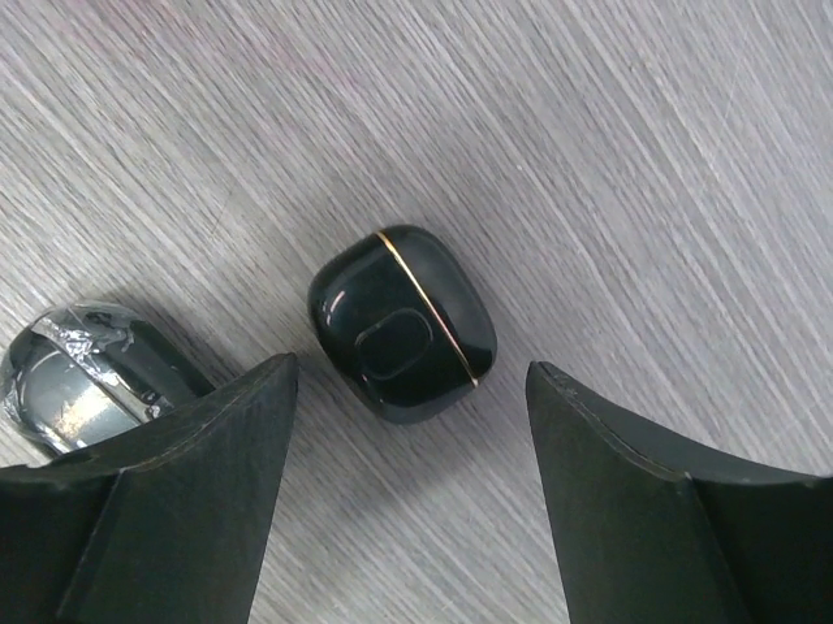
Range to the shut charging case at pixel x=401, y=323? [centimeters] Reply in plain English. -> It's roughly 13.0cm from the lens.
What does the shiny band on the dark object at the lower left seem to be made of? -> Silvery metal or a metallic finish
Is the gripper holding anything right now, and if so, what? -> No, nothing
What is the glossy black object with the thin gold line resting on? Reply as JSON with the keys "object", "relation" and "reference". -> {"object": "glossy black object with a thin gold line", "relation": "on", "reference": "grey streaked surface"}
